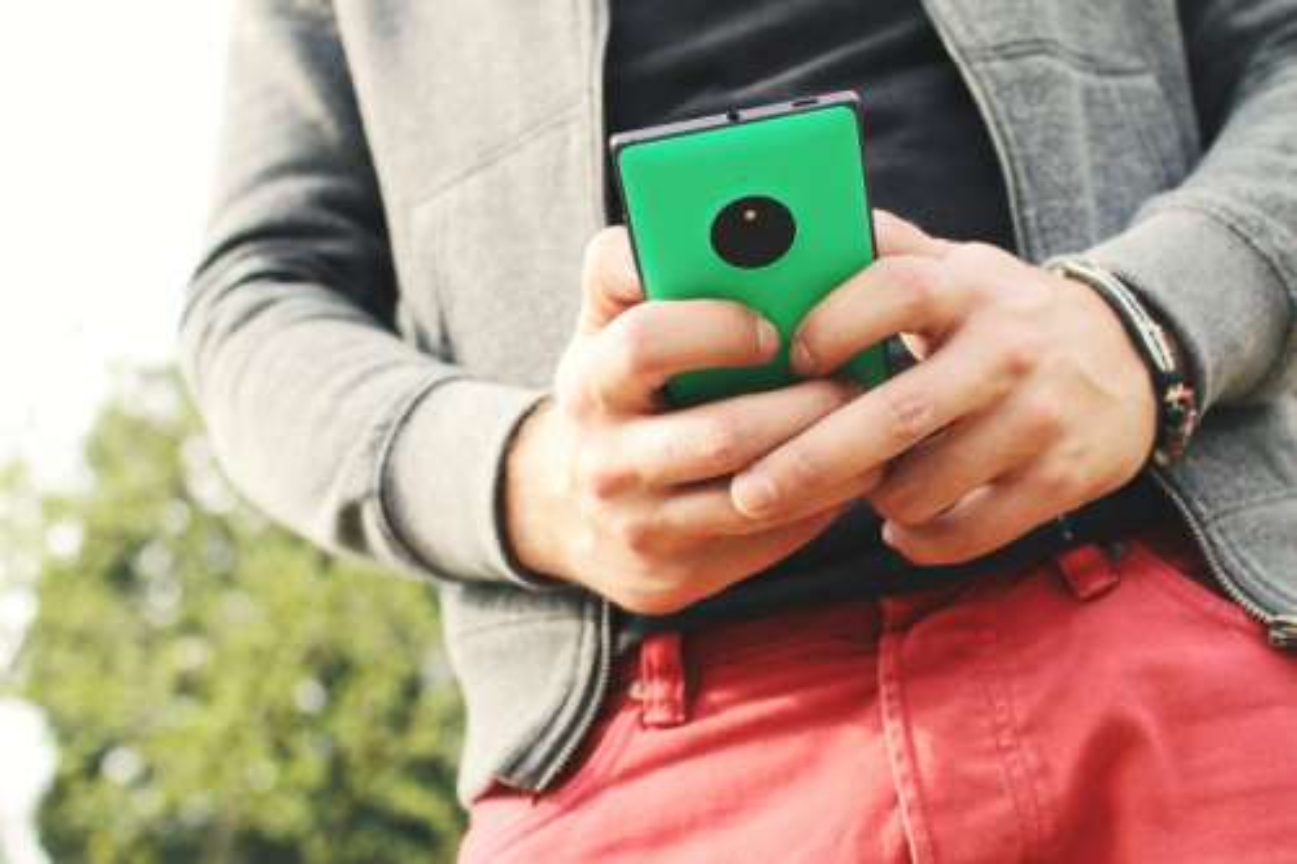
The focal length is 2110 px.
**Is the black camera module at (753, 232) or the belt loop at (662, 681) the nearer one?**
The black camera module.

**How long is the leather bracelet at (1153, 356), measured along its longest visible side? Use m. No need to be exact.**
0.07 m.

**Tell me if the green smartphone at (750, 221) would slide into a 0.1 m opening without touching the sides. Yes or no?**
Yes.

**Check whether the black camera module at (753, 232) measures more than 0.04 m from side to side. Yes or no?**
No.

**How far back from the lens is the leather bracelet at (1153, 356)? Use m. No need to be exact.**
0.68 m.

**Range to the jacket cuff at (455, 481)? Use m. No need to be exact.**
0.73 m.

